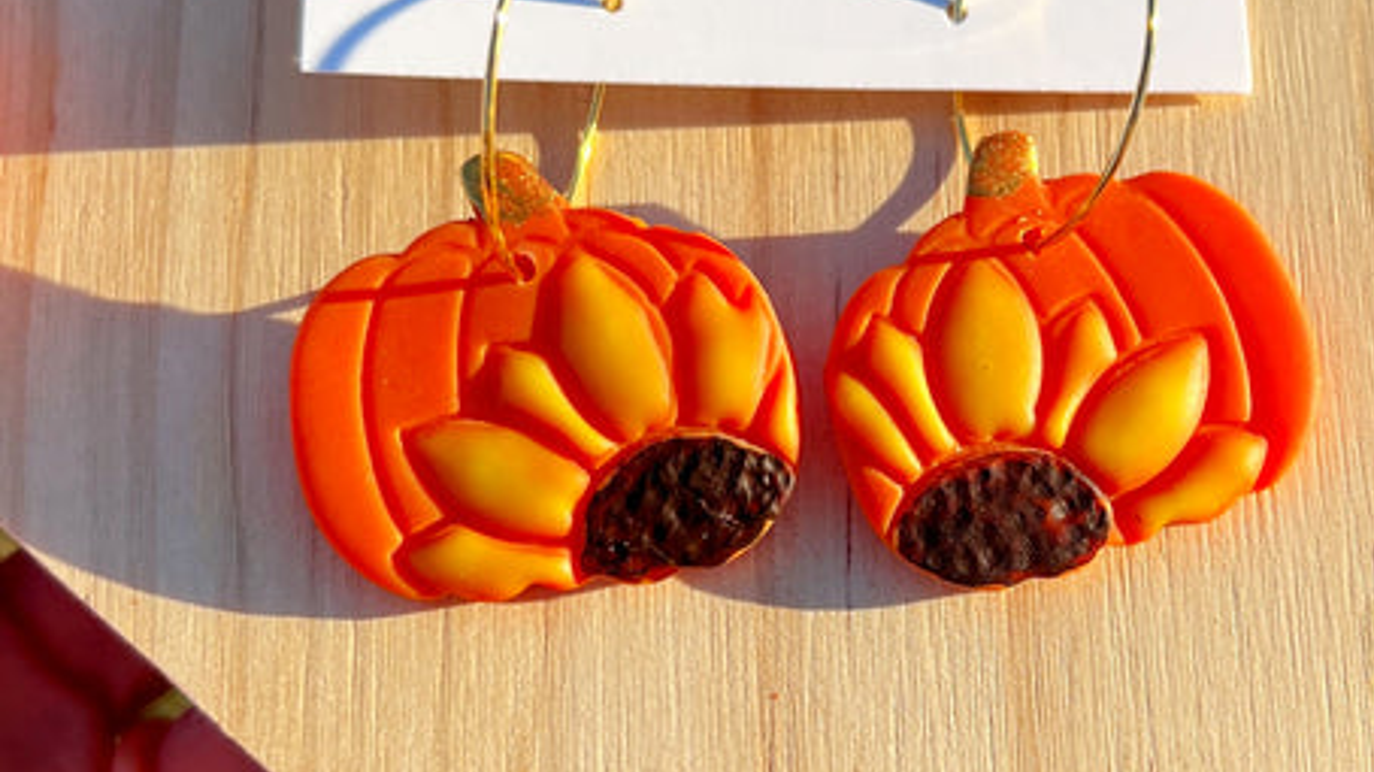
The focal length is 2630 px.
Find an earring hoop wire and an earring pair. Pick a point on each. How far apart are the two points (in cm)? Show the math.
Earring hoop wire: at (1148, 13), depth ≈ 24.7 cm
Earring pair: at (700, 389), depth ≈ 23.3 cm
Gap in the image plane ≈ 5.4 cm
Depth gap = 24.7 - 23.3 = 1.4 cm
Distance = √(gap in the image plane² + depth gap²) = √(5.4² + 1.4²) = 5.6 cm
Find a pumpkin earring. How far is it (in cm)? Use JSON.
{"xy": [1069, 355], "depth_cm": 23.6}
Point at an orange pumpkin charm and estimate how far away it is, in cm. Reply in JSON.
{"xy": [546, 404], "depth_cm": 23.4}
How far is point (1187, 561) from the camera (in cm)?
24.3
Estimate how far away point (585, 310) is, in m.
0.235
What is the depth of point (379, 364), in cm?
23.5
